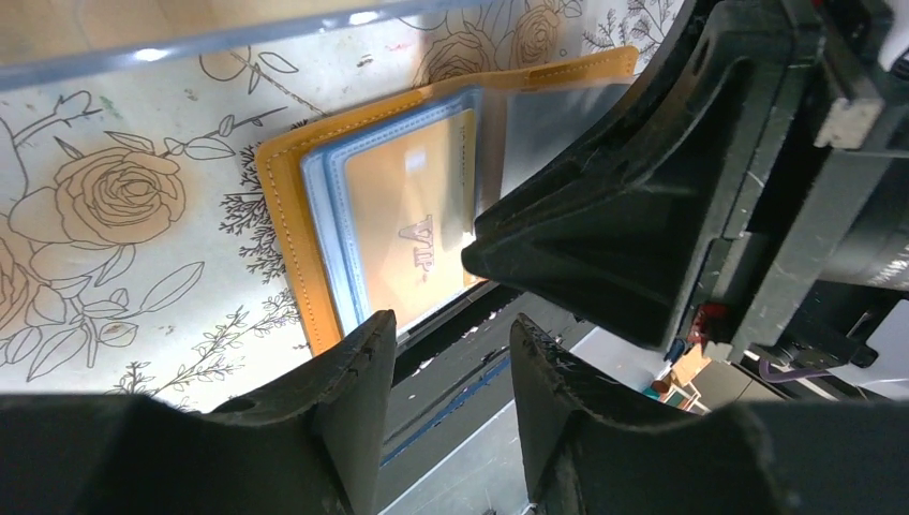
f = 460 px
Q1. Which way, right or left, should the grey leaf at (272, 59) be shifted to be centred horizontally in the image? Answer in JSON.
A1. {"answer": "right"}

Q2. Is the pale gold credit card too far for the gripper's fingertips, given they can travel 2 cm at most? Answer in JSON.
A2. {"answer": true}

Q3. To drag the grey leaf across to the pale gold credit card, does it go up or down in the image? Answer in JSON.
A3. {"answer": "down"}

